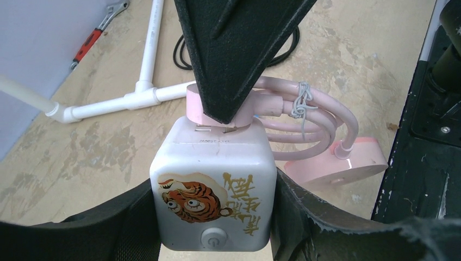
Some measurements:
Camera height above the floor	0.347 metres
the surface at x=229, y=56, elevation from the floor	0.279 metres
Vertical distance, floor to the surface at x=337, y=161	0.120 metres
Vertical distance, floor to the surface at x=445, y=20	0.107 metres
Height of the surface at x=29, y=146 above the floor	0.000 metres
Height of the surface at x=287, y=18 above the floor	0.286 metres
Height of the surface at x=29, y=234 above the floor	0.311 metres
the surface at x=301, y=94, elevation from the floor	0.237 metres
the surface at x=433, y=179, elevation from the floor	0.000 metres
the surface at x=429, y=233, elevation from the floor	0.304 metres
